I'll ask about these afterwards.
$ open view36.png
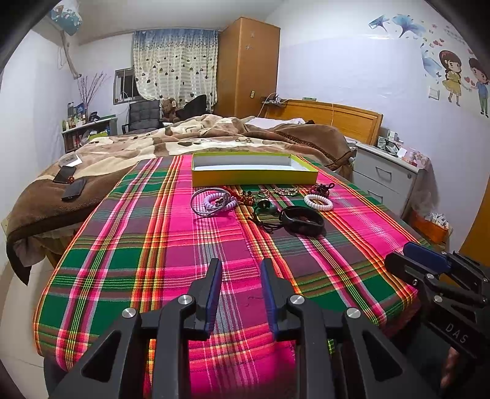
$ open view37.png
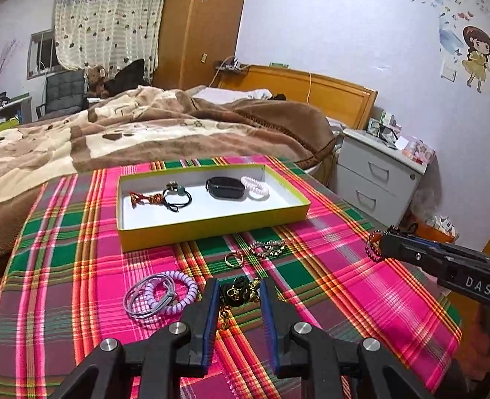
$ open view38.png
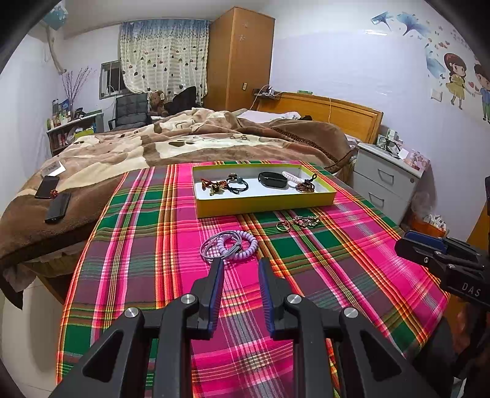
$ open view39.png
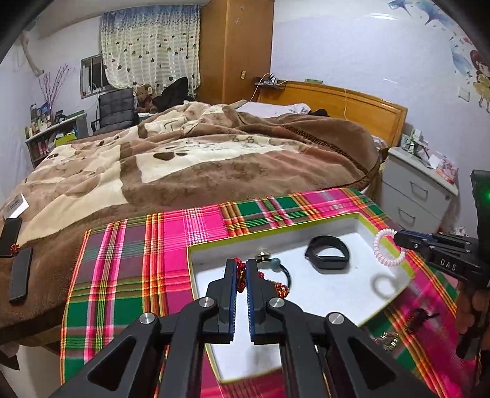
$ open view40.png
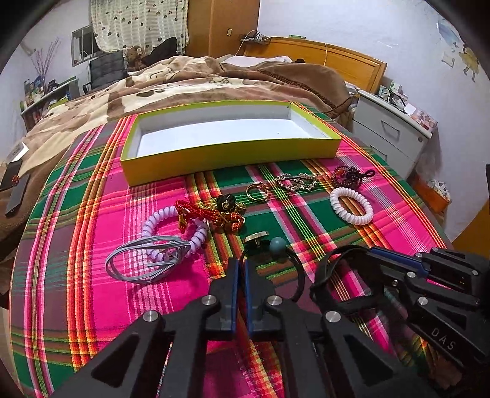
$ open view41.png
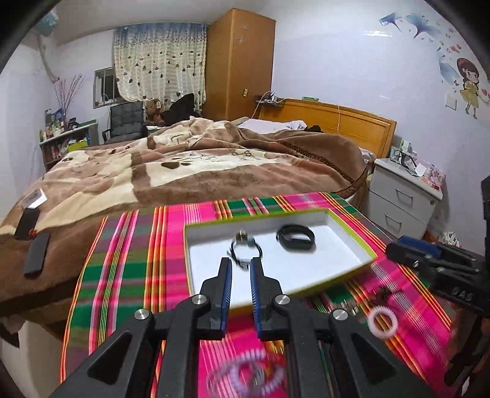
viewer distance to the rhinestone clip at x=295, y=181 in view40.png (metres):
0.20
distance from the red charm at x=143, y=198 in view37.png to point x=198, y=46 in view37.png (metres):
2.00
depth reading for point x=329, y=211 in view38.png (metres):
0.35
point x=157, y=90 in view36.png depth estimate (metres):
2.01
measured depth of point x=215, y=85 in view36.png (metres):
2.28
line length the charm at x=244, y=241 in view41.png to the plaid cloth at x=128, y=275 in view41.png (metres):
0.19
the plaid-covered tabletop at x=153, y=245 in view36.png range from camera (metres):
0.21
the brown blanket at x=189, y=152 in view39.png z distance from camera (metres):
0.67
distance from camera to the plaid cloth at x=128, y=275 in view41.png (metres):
0.22
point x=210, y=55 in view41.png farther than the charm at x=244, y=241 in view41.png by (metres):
1.42
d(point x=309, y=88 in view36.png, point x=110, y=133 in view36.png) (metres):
2.37
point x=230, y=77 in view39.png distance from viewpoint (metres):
1.63
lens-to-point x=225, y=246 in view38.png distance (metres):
0.25
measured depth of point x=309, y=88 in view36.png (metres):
1.54
